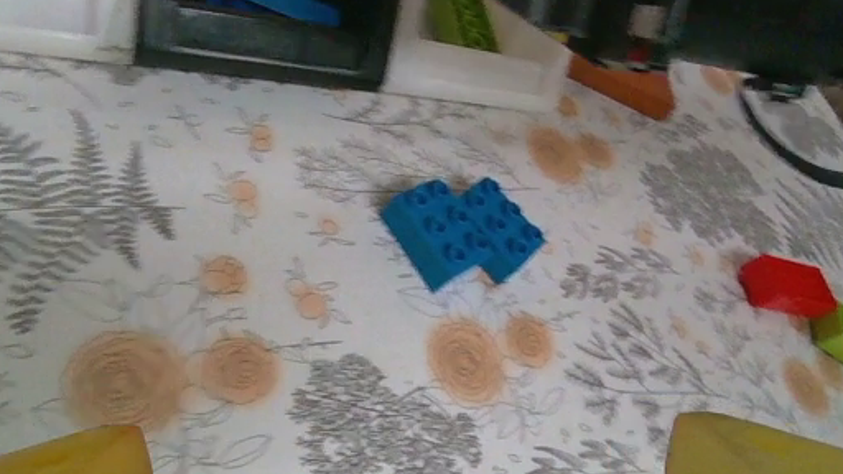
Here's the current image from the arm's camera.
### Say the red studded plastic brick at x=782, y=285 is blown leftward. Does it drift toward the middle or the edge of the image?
the middle

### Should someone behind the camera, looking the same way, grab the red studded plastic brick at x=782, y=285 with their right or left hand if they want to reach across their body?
left

